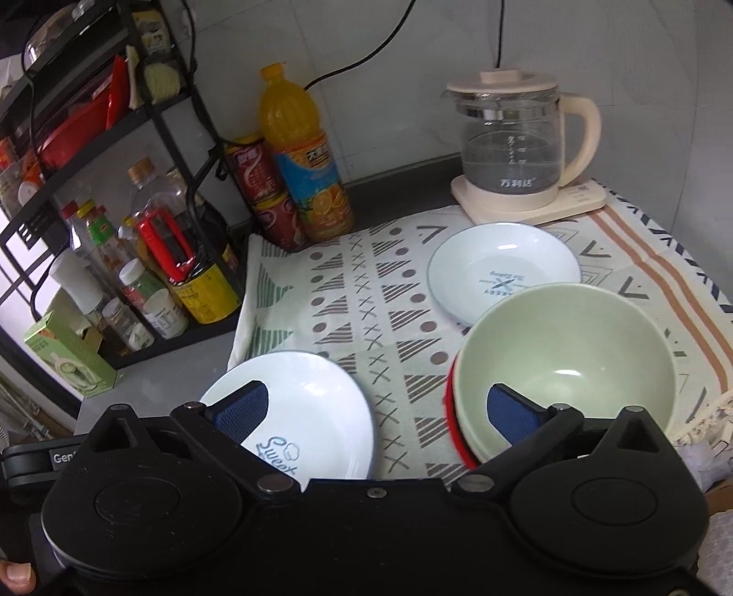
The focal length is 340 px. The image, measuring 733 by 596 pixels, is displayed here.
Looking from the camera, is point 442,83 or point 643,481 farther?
point 442,83

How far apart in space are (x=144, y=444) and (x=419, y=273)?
1.269ft

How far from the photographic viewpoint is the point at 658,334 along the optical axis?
0.559 feet

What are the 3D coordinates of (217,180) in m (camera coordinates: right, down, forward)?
(-0.250, -0.192, 0.471)

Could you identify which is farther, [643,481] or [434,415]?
[434,415]

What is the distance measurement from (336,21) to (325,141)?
193 mm

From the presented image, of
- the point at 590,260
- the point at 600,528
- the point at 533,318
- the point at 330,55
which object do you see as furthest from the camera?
the point at 330,55

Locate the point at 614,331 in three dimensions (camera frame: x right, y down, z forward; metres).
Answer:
(0.176, 0.021, 0.209)

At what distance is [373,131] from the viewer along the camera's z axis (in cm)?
50.0

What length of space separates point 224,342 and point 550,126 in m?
0.513

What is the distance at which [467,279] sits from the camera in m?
0.389

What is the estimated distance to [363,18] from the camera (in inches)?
14.40

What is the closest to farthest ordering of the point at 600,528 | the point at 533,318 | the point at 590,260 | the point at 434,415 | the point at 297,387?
the point at 600,528 → the point at 533,318 → the point at 434,415 → the point at 297,387 → the point at 590,260

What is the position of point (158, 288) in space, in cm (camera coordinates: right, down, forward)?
(-31.8, -2.1, 42.4)

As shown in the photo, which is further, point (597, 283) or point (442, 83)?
point (442, 83)

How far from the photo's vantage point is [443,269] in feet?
1.265

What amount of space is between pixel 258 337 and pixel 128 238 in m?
0.232

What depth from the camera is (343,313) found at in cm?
40.7

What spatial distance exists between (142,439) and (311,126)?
1.425ft

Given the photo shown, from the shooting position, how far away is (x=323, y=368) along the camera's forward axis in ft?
1.037

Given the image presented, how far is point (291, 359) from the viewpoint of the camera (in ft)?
1.081

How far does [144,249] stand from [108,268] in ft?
0.278

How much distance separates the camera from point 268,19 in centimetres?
34.1
